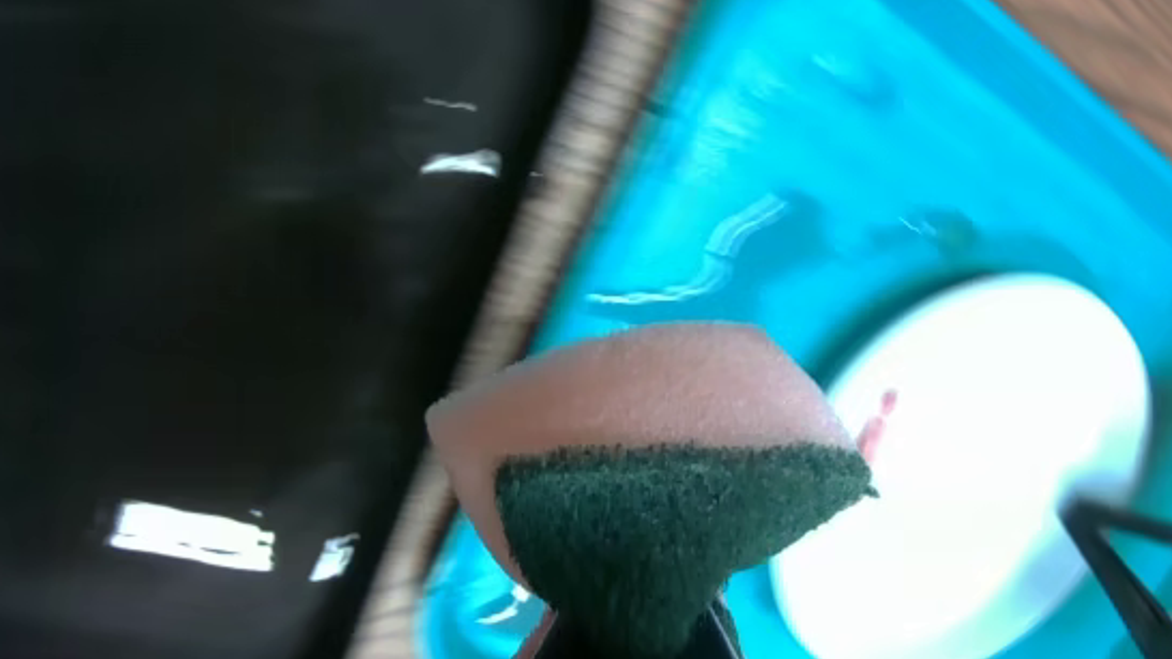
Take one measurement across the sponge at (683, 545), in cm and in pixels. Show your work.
True span ~ 2.1 cm
Edge pixels: (682, 445), (685, 644)
Span in pixels = sqrt((685 - 682)**2 + (644 - 445)**2) = 199 px
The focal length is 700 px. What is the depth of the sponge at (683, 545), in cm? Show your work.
Distance from the camera = focal length * true span / span in pixels = 700 * 2.1 / 199 = 7.4 cm
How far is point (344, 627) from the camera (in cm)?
24.4
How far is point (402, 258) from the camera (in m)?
0.209
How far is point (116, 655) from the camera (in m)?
0.220
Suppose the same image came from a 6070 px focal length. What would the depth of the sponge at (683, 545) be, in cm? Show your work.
Distance from the camera = focal length * true span / span in pixels = 6070 * 2.1 / 199 = 64.1 cm
